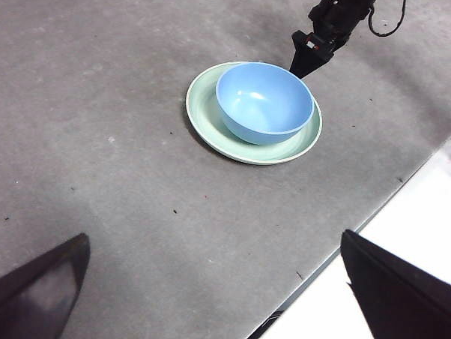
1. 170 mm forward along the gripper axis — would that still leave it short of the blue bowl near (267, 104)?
Yep.
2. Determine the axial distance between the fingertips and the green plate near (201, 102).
394 mm.
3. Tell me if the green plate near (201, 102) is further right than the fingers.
Nope.
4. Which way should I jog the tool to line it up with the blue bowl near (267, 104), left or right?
Right.
